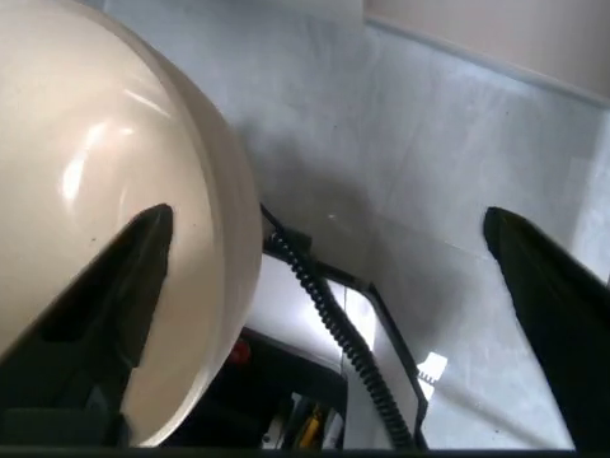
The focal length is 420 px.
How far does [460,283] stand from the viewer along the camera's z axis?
0.657 meters

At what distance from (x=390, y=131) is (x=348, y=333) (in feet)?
1.132

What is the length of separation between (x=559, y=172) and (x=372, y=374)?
0.427 metres

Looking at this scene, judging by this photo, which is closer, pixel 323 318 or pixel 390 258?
pixel 323 318

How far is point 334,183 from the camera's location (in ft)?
2.196

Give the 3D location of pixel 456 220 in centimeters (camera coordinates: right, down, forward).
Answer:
(23.5, -1.3, 64.9)

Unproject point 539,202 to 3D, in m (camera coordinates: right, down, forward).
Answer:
(0.352, -0.039, 0.628)

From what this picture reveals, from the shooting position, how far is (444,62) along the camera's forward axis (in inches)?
24.73

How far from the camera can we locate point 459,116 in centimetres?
63.3

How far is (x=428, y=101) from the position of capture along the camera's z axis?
2.089 feet

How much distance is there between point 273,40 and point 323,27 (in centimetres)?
8.0

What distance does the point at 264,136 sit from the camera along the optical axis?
0.675 m

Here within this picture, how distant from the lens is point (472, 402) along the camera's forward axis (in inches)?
26.60

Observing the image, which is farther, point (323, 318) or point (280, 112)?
point (280, 112)

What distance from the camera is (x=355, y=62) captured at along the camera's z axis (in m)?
0.644

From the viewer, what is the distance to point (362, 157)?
2.161 feet

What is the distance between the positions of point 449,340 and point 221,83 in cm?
55.2

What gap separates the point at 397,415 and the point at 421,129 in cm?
41.0

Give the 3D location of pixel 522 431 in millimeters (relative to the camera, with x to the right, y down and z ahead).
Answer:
(349, 325, 670)

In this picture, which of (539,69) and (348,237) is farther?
(348,237)

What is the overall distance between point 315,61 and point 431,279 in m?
0.387
